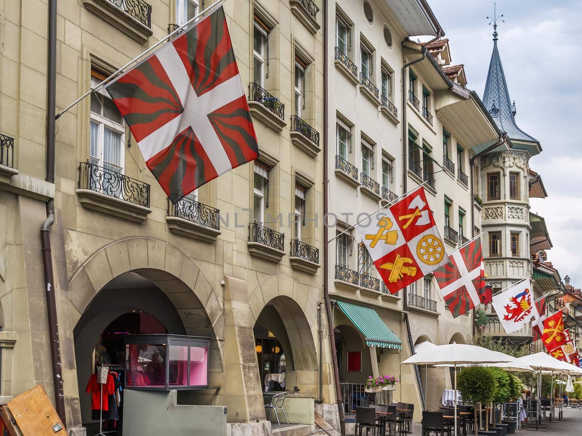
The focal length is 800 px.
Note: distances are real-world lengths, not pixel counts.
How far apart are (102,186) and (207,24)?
3.40 m

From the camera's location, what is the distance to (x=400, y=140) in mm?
30343

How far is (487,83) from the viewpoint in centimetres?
5615

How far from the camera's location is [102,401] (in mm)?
16798

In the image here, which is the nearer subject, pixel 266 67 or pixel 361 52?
pixel 266 67

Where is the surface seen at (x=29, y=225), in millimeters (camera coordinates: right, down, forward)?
(-3825, 106, 11696)

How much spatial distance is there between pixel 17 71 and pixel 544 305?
36.4 metres

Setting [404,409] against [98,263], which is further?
[404,409]

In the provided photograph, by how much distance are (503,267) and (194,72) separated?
1433 inches

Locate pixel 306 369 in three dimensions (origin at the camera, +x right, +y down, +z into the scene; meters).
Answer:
(0.42, 4.11, 21.66)

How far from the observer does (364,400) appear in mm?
24484

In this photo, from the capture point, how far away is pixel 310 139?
22.1 meters

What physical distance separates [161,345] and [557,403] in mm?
36001

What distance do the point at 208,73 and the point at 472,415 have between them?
17154mm

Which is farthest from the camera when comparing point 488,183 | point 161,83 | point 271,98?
point 488,183

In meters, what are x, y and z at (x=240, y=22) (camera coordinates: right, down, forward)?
(-1.18, -4.58, 18.70)

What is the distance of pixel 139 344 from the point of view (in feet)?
51.3

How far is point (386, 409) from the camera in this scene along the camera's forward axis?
2176cm

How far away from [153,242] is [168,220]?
703mm

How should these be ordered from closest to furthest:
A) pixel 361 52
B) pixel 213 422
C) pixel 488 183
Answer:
pixel 213 422, pixel 361 52, pixel 488 183

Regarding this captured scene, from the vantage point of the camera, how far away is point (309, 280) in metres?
21.8

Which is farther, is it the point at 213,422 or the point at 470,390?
the point at 470,390

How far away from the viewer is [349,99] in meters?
25.4
